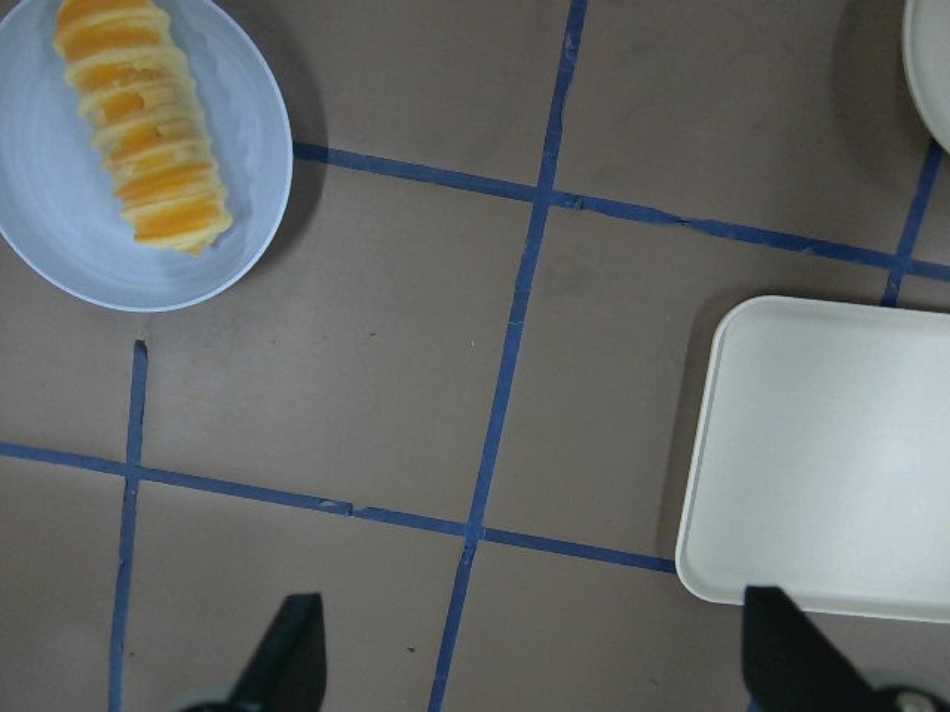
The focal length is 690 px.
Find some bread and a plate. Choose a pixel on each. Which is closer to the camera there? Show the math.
Bread: pixel (129, 74), depth ≈ 38.9 cm
Plate: pixel (820, 485), depth ≈ 48.3 cm
Depths: 38.9 < 48.3
Answer: bread
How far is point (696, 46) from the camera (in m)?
0.423
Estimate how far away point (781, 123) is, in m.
0.432
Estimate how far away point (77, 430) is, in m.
0.484
